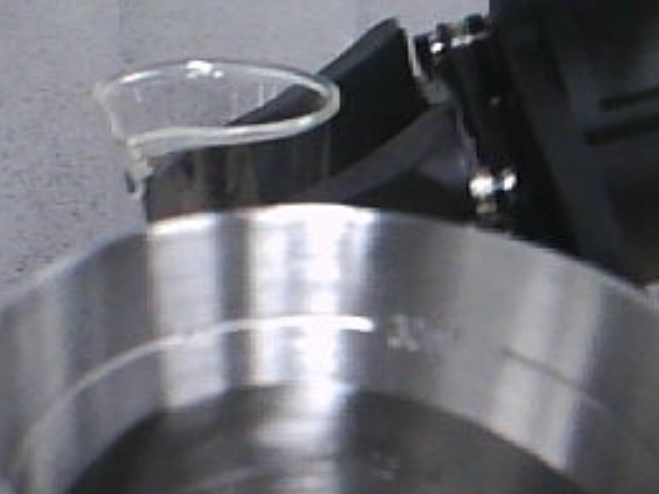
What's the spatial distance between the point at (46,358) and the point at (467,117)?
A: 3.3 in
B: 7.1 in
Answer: B
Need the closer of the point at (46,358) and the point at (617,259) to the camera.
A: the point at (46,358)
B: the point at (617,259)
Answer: A
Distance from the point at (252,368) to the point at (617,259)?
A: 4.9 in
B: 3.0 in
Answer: A
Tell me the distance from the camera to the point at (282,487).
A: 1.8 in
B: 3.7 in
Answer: B
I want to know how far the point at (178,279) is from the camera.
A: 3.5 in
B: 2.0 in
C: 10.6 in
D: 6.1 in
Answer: A
